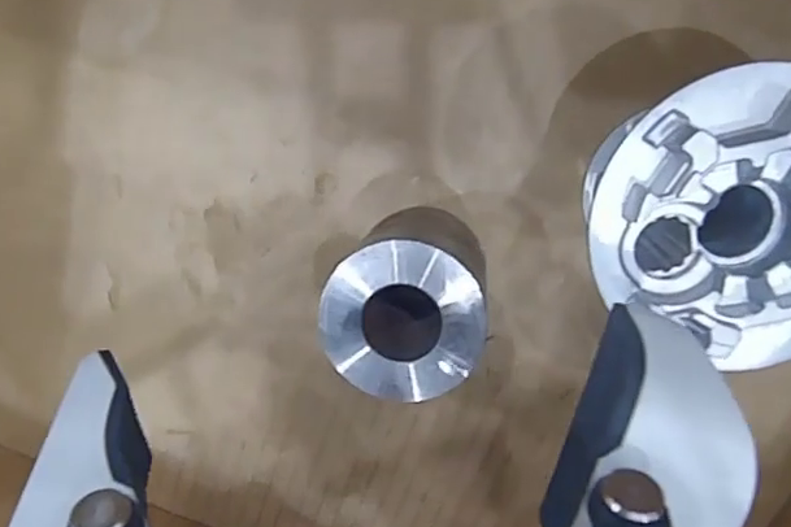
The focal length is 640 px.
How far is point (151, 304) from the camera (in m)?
0.204
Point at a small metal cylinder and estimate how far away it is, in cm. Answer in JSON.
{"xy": [404, 305], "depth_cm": 14.4}
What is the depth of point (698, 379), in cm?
8.8
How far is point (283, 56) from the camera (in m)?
0.170
